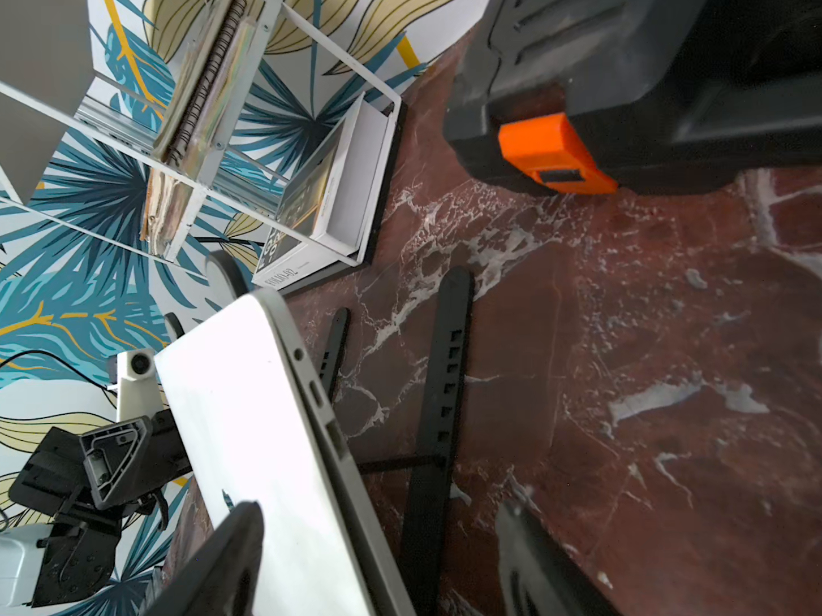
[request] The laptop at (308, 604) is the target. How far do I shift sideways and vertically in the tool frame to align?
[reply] left: 2.8 centimeters, down: 8.2 centimeters
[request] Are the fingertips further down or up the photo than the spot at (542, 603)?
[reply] up
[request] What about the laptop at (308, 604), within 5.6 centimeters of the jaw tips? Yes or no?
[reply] no
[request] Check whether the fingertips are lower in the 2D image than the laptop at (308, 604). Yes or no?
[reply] no
